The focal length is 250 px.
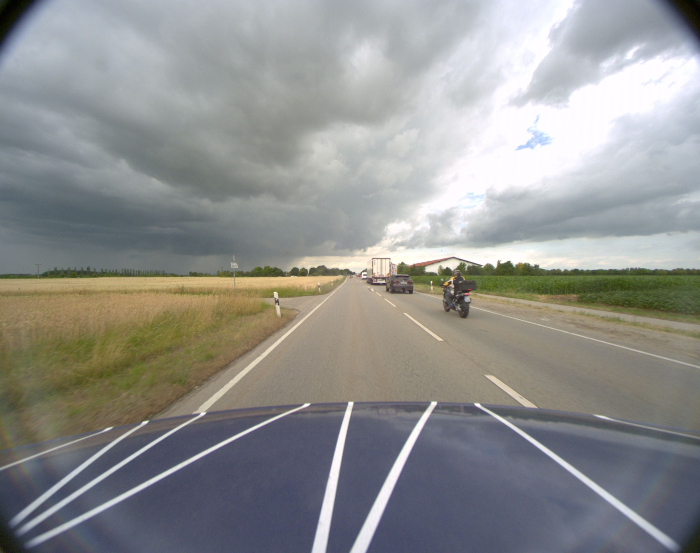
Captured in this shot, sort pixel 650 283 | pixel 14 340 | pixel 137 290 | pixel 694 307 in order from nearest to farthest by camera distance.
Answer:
pixel 14 340, pixel 694 307, pixel 137 290, pixel 650 283

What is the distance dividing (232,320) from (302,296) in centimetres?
1092

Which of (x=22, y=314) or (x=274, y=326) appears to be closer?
(x=274, y=326)

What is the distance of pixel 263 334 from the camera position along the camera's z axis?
21.8 feet

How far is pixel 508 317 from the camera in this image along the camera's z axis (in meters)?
9.71

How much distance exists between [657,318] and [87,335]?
1980 centimetres

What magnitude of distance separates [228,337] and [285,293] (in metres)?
13.2

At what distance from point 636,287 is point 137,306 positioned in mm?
33723

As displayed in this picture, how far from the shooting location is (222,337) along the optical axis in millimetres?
6648

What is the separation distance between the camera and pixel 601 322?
8.35m

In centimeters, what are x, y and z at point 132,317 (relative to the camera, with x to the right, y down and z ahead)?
(-702, 124, 789)

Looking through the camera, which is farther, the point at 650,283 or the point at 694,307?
the point at 650,283

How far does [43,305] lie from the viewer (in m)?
10.6

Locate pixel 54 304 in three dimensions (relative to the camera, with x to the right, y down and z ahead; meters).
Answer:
(-13.18, 1.14, 10.93)

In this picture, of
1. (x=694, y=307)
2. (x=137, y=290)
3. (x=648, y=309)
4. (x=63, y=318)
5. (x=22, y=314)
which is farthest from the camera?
(x=137, y=290)

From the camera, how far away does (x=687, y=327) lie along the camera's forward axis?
861 cm

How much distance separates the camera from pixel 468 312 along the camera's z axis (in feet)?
25.9

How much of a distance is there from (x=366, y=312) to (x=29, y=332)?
9640mm

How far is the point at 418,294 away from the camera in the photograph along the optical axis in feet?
65.8

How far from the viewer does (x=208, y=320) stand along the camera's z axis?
722 cm

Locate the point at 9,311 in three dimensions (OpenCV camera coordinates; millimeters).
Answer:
(-12957, 1233, 9314)

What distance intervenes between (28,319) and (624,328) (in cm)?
1797

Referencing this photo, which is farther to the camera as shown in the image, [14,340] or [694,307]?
[694,307]
